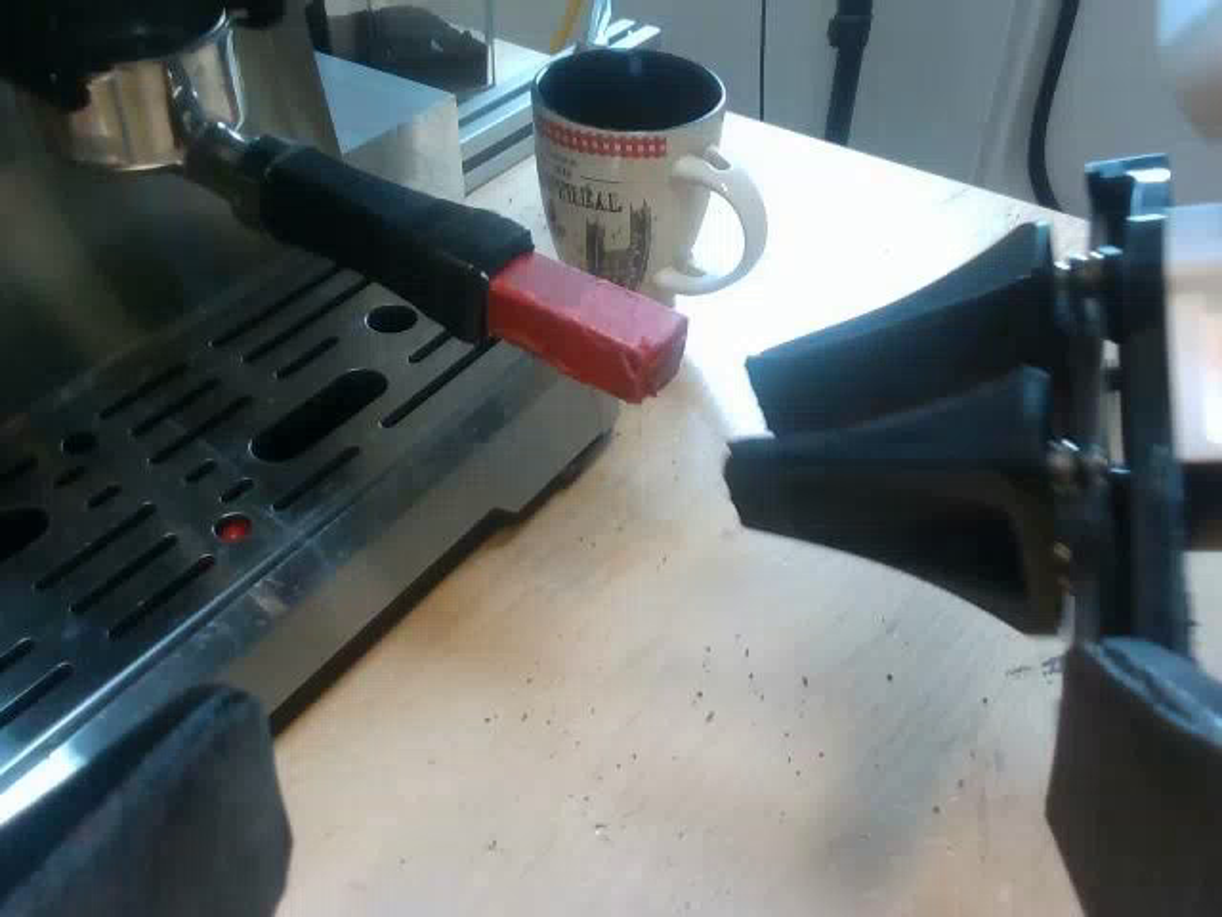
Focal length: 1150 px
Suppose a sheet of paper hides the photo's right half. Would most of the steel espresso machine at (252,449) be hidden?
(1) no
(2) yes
(1) no

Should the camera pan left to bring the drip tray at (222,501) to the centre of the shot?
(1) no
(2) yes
(2) yes

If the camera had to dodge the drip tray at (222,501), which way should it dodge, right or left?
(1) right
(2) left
(1) right

